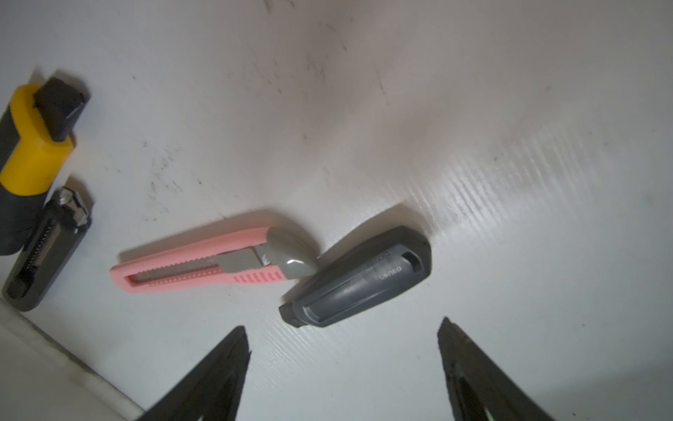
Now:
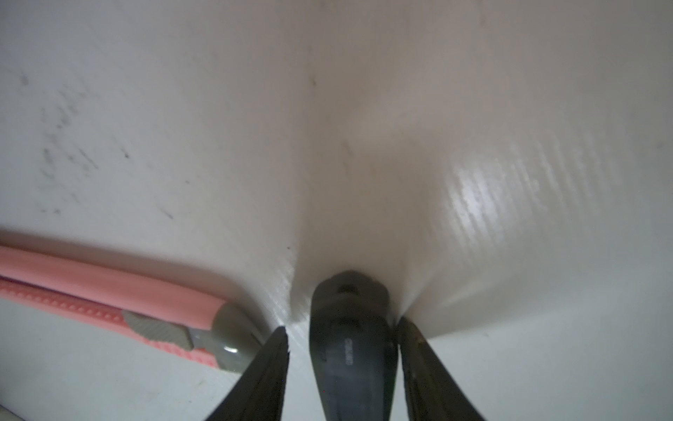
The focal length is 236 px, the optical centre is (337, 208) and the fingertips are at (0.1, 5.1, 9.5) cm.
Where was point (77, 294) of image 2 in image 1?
[178, 261]
